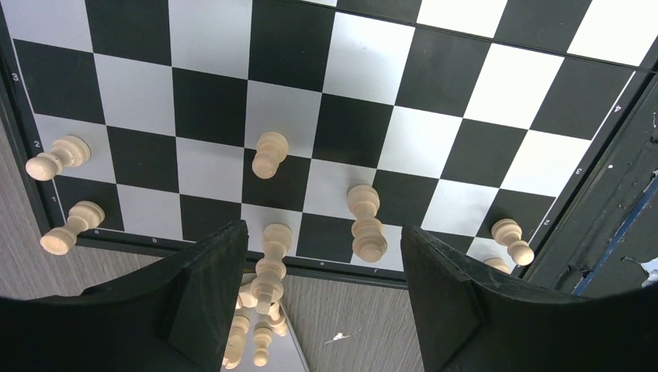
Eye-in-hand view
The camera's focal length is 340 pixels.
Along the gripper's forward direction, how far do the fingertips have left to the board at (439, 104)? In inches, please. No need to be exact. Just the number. 2
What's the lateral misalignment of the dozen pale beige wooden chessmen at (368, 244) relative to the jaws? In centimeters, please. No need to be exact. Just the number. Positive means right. 2
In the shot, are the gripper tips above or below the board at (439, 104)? below
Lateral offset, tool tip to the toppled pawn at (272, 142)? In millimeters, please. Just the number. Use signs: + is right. -24
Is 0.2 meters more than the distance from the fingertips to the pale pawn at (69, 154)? yes
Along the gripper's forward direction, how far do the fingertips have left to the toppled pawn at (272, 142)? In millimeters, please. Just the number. 41
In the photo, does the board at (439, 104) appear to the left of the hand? no
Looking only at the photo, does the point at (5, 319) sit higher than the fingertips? no
